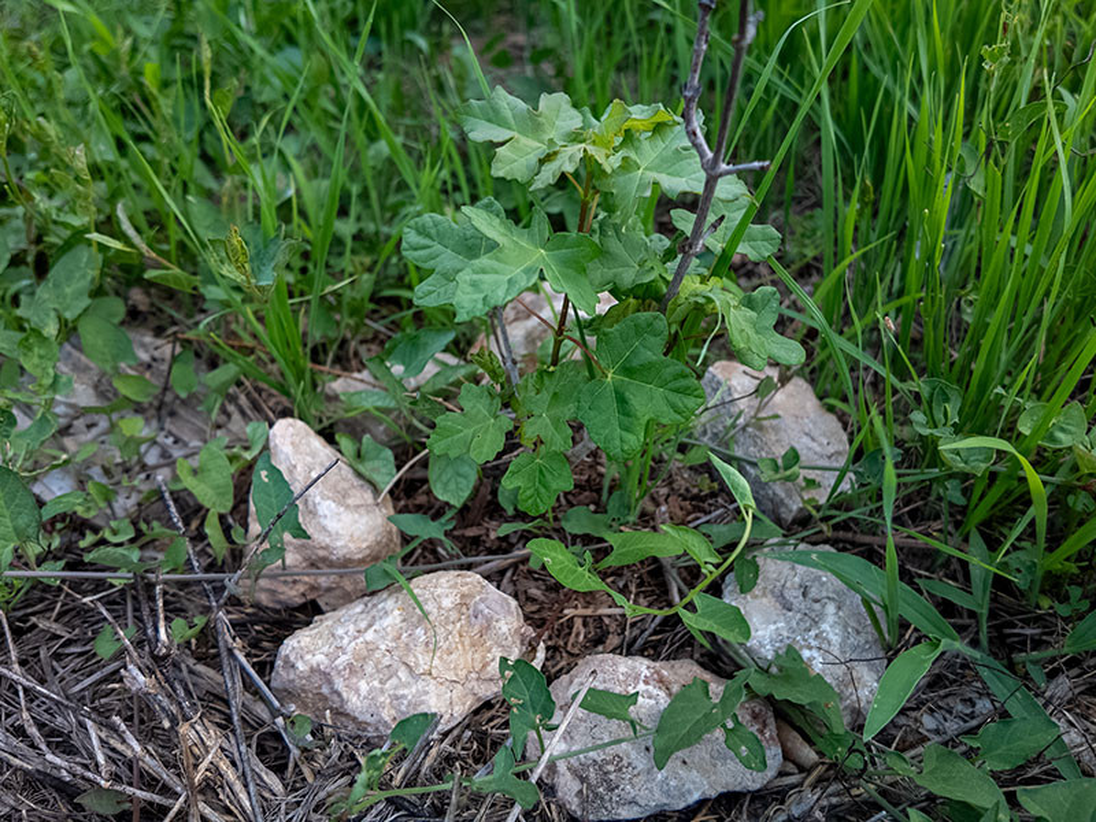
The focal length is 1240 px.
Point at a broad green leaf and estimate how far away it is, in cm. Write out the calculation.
Location: (636, 387)
Endpoints: (613, 458), (659, 314)
Apparent size = √((659 − 613)² + (458 − 314)²) = 151 px
True size ≈ 8.7 cm
Depth = focal length × true size ÷ apparent size = 1240 × 8.7 ÷ 151 = 71.4 cm
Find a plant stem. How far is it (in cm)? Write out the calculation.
Location: (582, 230)
Endpoints: (552, 367), (588, 167)
Apparent size = √((588 − 552)² + (367 − 167)²) = 203 px
True size ≈ 12.3 cm
Depth = focal length × true size ÷ apparent size = 1240 × 12.3 ÷ 203 = 75.1 cm
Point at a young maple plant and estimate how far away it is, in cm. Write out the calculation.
Location: (584, 267)
Endpoints: (547, 510), (621, 103)
Apparent size = √((621 − 547)² + (510 − 103)²) = 414 px
True size ≈ 24.3 cm
Depth = focal length × true size ÷ apparent size = 1240 × 24.3 ÷ 414 = 72.8 cm
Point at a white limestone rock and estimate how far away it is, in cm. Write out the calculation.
Location: (403, 654)
Endpoints: (274, 687), (524, 621)
Apparent size = √((524 − 274)² + (687 − 621)²) = 259 px
True size ≈ 16.3 cm
Depth = focal length × true size ÷ apparent size = 1240 × 16.3 ÷ 259 = 78.0 cm
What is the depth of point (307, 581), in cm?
84.4
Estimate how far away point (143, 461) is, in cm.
93.7
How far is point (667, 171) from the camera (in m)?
0.716
